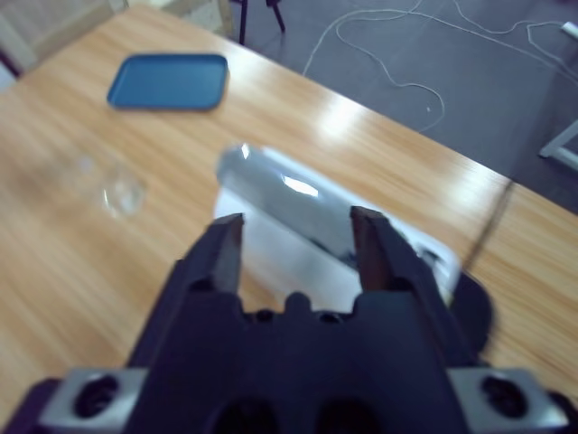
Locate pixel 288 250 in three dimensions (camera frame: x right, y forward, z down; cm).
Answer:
(-0.6, 21.4, 1.6)

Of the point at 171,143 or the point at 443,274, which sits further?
the point at 171,143

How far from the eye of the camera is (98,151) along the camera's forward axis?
0.505 meters

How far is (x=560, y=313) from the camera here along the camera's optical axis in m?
0.396

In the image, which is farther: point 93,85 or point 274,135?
point 93,85

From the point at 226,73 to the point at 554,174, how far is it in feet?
5.784

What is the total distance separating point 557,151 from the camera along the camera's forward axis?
1415 mm

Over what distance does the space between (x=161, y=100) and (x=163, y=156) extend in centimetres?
14.6

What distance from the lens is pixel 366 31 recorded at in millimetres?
1864

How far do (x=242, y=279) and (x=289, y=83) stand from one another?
43.6 cm

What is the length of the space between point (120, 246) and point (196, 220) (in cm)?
12.4

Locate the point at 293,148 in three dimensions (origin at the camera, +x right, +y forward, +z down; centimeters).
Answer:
(-0.7, 51.4, -15.5)

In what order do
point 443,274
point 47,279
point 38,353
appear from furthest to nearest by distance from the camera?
point 47,279 → point 38,353 → point 443,274

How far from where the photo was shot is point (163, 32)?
65.3 cm

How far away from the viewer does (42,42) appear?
75.5cm

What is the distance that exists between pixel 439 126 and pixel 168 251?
162.9 centimetres

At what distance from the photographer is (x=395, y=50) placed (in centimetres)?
178.7

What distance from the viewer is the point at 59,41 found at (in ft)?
2.572

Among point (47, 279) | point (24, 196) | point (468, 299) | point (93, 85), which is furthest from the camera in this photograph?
point (93, 85)

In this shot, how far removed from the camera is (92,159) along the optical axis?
497 mm

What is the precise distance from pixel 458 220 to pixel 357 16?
7.006ft

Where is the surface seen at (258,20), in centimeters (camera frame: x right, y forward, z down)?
(-26.9, 189.4, -148.7)

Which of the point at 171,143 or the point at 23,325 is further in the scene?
the point at 171,143
